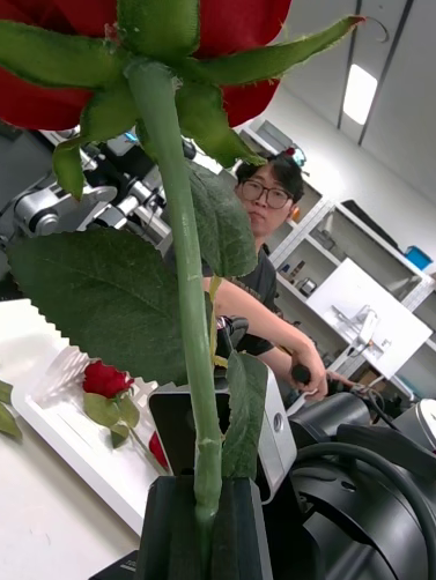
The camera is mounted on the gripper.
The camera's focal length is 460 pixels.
From the camera's viewpoint, the closer of pixel <350, 106> and pixel <333, 436> is pixel <333, 436>.
The photo places pixel <312, 202> at a depth of 558 cm.
From where the picture was taken, pixel <285, 253> is about 559 cm away.
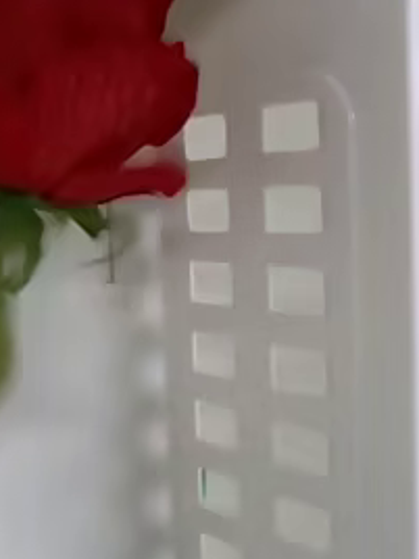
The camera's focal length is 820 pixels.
From the camera's viewpoint, the closer of the red rose at <42, 78> and pixel <240, 401> is the red rose at <42, 78>.
The photo places pixel <351, 144> at a depth of 24 cm.
From where the picture was taken, pixel <240, 293> is about 27 cm away.
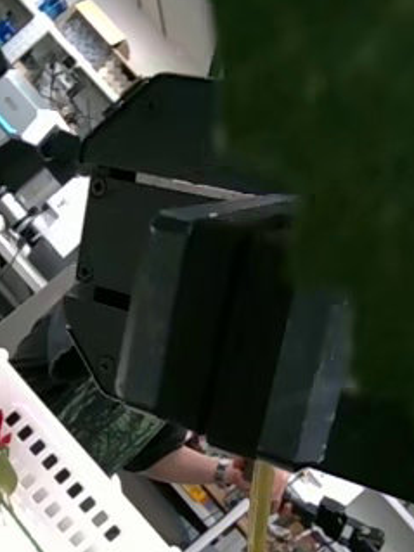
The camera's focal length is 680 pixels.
From the camera's viewpoint, the closer of pixel <78, 500> and pixel <174, 180> is pixel <174, 180>.
The photo places pixel <220, 173> at a depth of 13 cm.
From where the picture was taken, pixel <101, 291> is about 14 cm away.
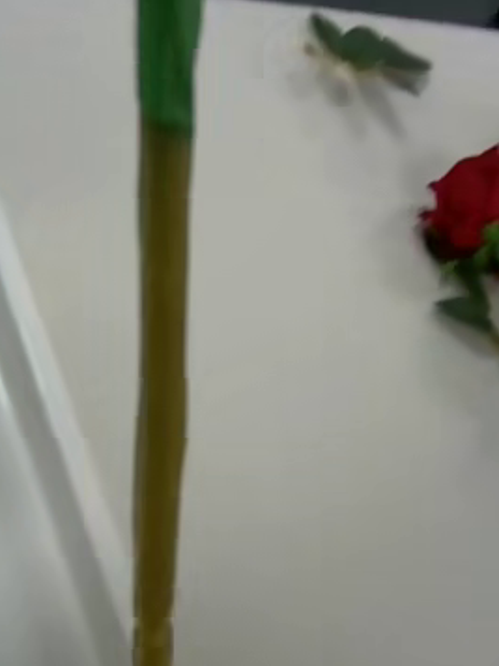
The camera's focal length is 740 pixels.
From the camera's viewpoint, the closer of pixel <266, 298> and pixel <187, 421> is pixel <187, 421>.
The photo places pixel <423, 193> at a depth of 60 cm.
From where the picture was taken, pixel <326, 304> is about 49 cm away.
